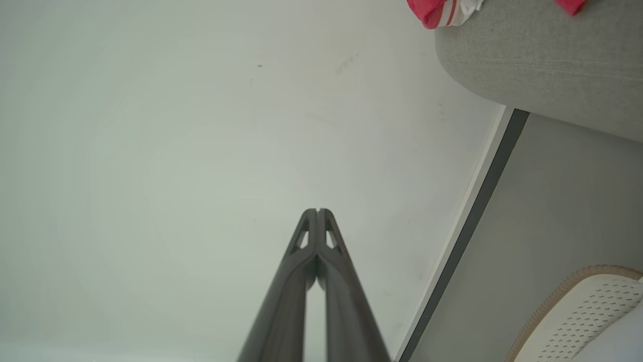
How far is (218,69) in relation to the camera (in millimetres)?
471

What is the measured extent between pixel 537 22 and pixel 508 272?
0.57 metres

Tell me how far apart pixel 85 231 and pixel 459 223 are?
3.254 ft

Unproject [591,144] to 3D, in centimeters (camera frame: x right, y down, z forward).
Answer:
(48.2, -9.9, 40.6)

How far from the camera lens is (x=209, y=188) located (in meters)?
0.59

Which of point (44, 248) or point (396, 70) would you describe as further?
point (44, 248)

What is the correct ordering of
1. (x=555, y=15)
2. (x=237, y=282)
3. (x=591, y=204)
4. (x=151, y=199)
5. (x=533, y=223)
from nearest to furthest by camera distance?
(x=555, y=15) → (x=591, y=204) → (x=533, y=223) → (x=151, y=199) → (x=237, y=282)

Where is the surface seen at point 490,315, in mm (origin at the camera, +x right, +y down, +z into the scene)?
(433, 293, 604)

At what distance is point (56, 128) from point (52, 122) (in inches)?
0.52

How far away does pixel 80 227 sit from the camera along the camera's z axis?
616 millimetres

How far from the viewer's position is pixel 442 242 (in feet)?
2.27

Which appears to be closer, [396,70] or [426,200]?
[396,70]

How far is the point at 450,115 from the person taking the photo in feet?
1.73

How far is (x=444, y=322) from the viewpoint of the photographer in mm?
784

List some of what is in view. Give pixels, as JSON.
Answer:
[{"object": "clothing", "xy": [432, 10]}, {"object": "basket", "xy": [588, 307]}]

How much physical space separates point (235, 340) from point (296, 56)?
35.65 inches

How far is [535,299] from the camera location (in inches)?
19.25

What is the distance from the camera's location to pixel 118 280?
711 millimetres
